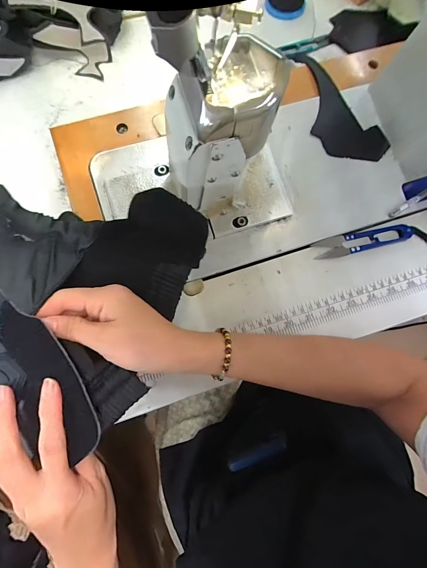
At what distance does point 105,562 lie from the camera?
24.4 cm

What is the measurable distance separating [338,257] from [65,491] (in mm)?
339

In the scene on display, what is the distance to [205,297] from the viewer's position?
336 mm

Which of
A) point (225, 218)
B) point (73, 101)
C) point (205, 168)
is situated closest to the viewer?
point (205, 168)

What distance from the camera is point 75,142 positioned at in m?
0.351

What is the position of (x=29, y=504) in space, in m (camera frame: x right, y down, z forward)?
(-0.129, 0.155, 0.208)

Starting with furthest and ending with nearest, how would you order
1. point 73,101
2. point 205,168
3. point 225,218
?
1. point 73,101
2. point 225,218
3. point 205,168

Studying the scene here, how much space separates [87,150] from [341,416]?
1.448 ft

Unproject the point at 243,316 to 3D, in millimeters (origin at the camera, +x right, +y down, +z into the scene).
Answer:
(33, 36, 331)

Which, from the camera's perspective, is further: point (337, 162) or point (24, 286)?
point (337, 162)

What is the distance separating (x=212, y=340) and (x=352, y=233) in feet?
0.741

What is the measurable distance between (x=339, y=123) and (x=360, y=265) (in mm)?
178

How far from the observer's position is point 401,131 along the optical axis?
34.7 cm

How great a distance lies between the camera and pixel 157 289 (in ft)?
0.817

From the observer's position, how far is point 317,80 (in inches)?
14.75

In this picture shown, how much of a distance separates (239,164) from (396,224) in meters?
0.229

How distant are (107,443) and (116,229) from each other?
0.604 metres

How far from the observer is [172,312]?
0.857ft

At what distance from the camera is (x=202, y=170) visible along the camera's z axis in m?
0.222

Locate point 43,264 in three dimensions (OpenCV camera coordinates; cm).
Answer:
(-14.0, -1.6, 24.5)

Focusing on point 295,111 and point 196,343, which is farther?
point 295,111

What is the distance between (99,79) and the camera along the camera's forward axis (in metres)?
0.413

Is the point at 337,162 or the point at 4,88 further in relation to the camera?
the point at 4,88
